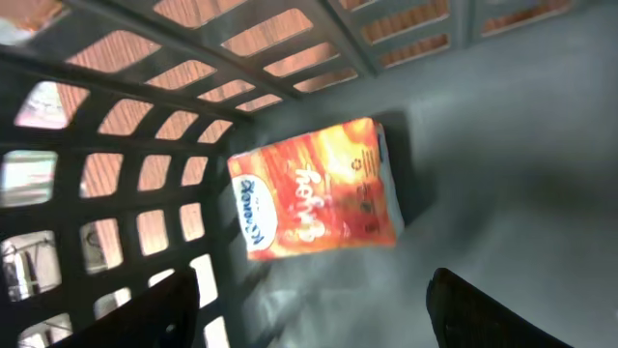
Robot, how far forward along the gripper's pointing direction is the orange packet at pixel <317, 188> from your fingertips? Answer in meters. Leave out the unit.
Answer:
0.044
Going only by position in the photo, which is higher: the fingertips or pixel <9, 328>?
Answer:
the fingertips
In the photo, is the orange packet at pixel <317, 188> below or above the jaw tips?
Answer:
above
